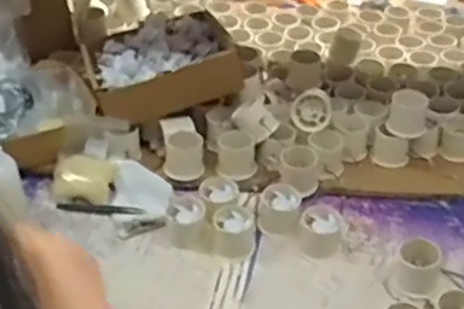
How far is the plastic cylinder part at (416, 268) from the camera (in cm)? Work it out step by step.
Opposite edges: (416, 237), (416, 300)
Physical size ≈ 7.6 cm
Apparent size = 300 − 237 = 63 px
Focal length ≈ 700 px
Distance = focal length × physical size ÷ apparent size = 700 × 7.6 ÷ 63 = 84.4 cm
